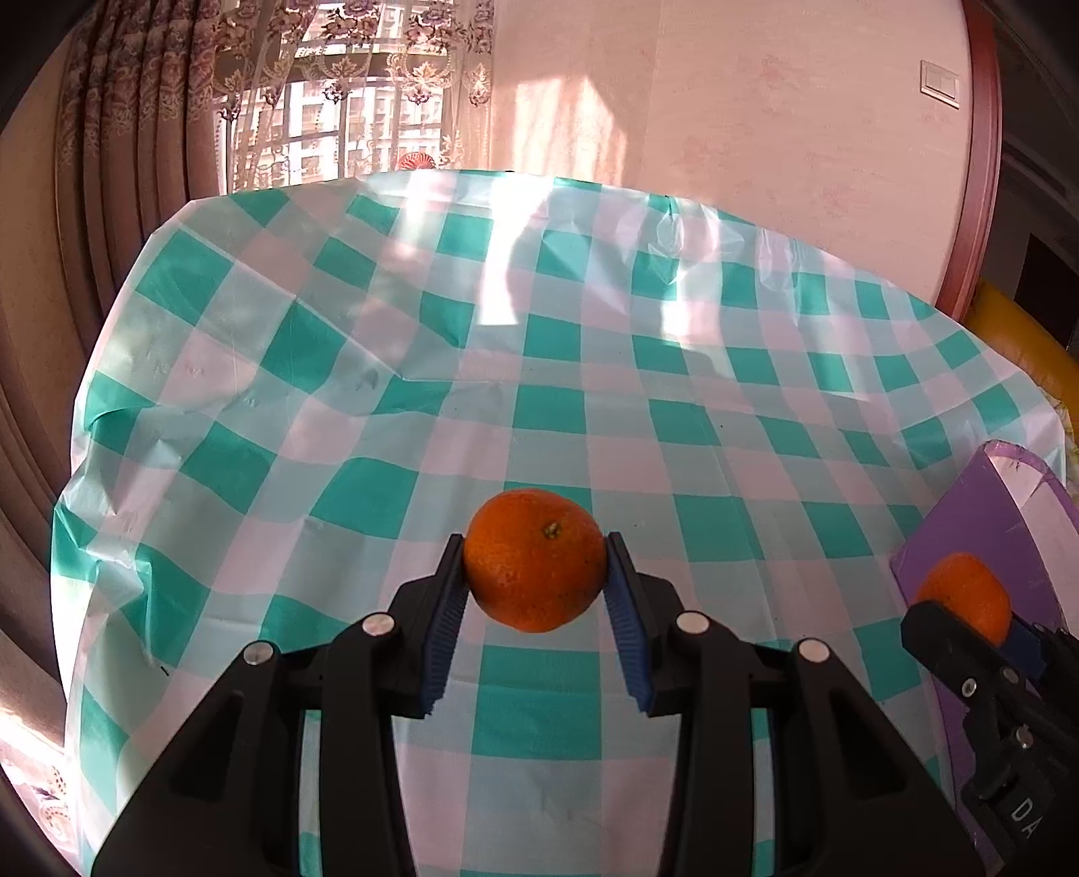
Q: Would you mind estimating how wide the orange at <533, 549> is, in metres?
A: 0.039 m
